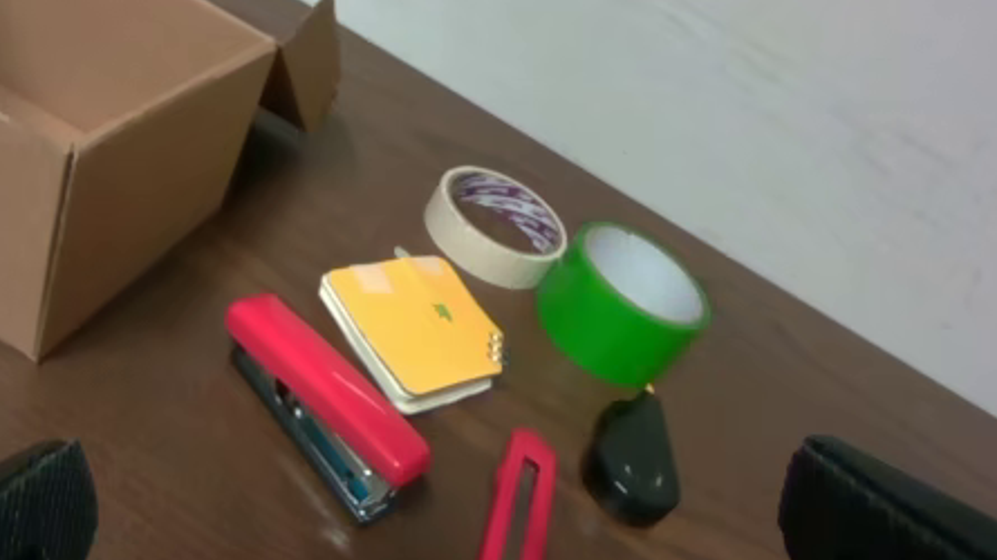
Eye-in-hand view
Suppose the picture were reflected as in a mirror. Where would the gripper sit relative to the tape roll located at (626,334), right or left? right
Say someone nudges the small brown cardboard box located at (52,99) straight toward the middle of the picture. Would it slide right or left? right
